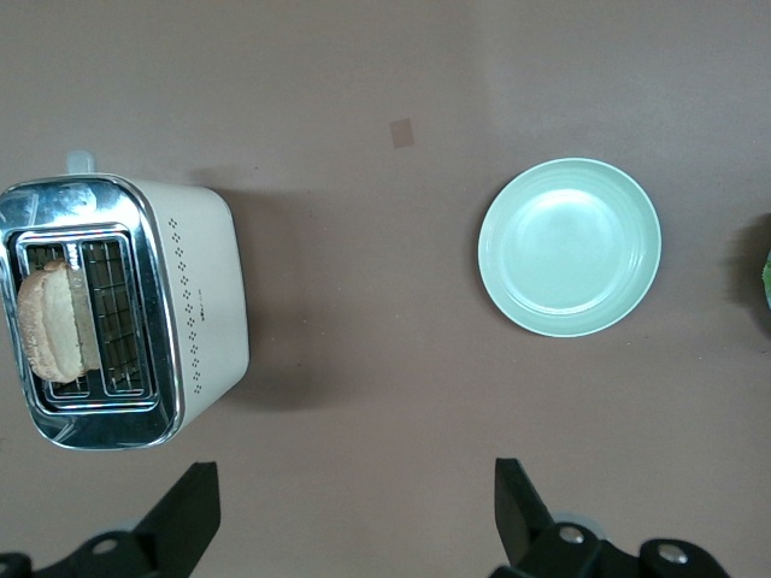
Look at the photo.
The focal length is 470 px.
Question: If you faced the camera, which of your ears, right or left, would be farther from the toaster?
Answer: Left

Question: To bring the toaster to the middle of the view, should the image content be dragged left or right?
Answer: Right

